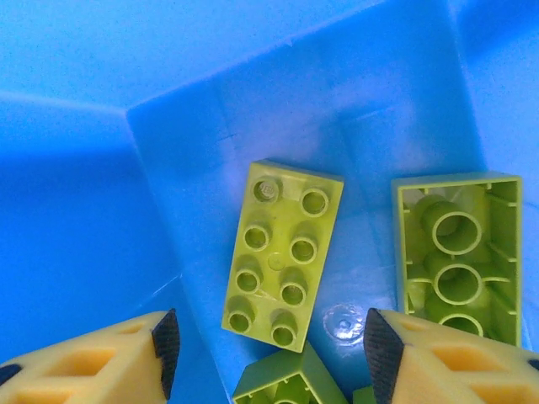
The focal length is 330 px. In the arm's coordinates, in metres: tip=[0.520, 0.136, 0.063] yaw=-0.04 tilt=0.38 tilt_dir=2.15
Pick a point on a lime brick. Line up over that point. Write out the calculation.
Lime brick: pixel (282, 253)
Spot straight below the gripper: (284, 297)
Gap right in the image ≈ -0.001 m
Gap up in the image ≈ 0.015 m
Image right, in the arm's axes = (cos(yaw), sin(yaw)) = (cos(-0.04), sin(-0.04)) = (0.999, -0.040)
Image up, in the arm's axes = (-sin(yaw), cos(yaw)) = (0.040, 0.999)
Move = gap right × image right + gap up × image up = -0.001 × (0.999, -0.040) + 0.015 × (0.040, 0.999) = (0.000, 0.015) m
Goal = tip + move = (0.520, 0.136) + (0.000, 0.015) = (0.520, 0.151) m
Distance to move = √(0.000² + 0.015²) = 0.015 m
Lined up to begin with (within 0.02 m)? 0.015 < 0.02, so yes
